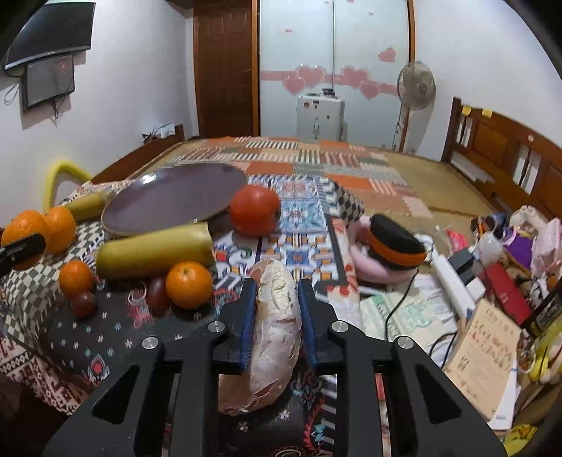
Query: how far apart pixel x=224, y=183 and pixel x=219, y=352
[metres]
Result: around 0.233 metres
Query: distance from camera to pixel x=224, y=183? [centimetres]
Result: around 27.0 centimetres
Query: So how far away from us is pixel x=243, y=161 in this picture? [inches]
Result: around 36.2 inches
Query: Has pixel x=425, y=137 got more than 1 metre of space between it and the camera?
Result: yes
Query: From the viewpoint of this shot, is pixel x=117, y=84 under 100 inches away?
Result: yes
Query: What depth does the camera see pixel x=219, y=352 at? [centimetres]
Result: around 6.8 centimetres
